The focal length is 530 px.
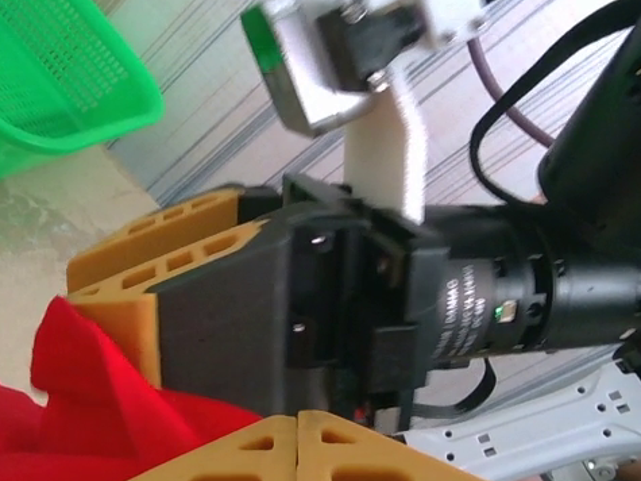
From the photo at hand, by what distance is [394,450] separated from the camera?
0.248 ft

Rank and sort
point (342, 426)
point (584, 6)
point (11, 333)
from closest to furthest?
point (342, 426), point (11, 333), point (584, 6)

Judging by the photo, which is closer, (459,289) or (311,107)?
(311,107)

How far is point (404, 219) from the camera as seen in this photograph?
0.149 meters

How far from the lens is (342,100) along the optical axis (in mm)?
148

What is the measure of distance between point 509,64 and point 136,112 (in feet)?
1.355

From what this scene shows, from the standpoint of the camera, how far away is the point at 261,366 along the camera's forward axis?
0.459 ft

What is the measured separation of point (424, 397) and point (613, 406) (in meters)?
0.383

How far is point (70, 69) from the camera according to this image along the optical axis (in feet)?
1.882

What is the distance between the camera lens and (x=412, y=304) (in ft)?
0.448

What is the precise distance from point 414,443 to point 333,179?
0.351 m

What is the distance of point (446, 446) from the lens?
1.358 feet

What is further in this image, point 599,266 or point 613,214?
point 599,266

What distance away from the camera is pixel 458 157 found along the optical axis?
0.639 metres

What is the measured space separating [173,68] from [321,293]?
1.857 feet

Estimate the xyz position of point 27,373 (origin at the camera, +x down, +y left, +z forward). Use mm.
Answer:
(98, 216, 373)

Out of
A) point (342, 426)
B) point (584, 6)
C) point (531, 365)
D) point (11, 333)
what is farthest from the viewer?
point (531, 365)

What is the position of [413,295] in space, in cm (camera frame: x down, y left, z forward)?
(1.4, -2.4, 13.6)

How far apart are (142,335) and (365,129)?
0.293 ft

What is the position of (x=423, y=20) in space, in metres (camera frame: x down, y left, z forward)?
(-0.058, -0.027, 0.142)

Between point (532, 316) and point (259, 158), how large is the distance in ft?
1.726

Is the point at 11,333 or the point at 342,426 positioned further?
the point at 11,333

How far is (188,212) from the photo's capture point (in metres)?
0.176
